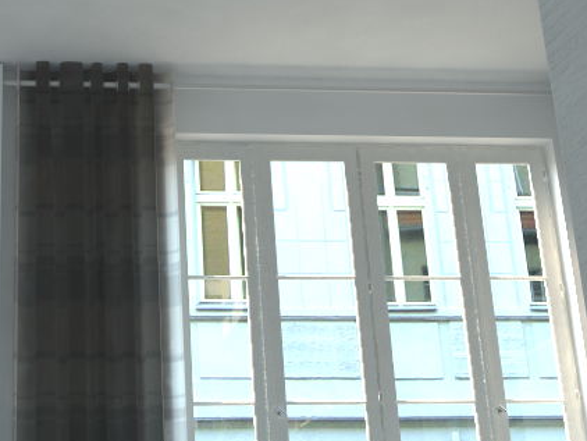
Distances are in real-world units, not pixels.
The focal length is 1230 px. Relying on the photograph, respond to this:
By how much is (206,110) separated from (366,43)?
2.78 feet

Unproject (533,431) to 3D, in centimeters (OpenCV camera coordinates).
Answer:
(112, 100, 611)

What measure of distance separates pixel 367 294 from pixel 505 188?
95 cm

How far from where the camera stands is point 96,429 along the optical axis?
17.8ft

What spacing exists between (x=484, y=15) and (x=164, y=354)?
214cm

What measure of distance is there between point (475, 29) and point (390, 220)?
104 centimetres

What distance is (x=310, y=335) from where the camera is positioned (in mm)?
6005

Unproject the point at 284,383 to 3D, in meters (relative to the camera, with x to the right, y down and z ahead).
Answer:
(-0.05, 0.76, 5.90)

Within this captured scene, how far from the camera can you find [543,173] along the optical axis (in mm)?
6553

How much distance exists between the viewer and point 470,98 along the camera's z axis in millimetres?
6473

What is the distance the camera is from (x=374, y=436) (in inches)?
233

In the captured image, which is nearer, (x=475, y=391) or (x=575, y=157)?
(x=575, y=157)

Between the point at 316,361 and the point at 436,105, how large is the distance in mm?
1469

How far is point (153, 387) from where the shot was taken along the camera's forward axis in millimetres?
5520

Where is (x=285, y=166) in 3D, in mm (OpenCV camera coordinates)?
(-40, -273, 6244)

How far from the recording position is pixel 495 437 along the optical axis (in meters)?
6.04

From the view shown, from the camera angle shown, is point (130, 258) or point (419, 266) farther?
point (419, 266)

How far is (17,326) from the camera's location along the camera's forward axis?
18.2ft

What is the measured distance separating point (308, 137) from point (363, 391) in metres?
1.28

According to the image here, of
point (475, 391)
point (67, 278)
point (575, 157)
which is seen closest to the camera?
point (575, 157)

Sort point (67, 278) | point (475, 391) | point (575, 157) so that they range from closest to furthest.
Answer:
point (575, 157)
point (67, 278)
point (475, 391)

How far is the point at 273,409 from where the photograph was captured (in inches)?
230

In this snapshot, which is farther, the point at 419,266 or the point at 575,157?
the point at 419,266
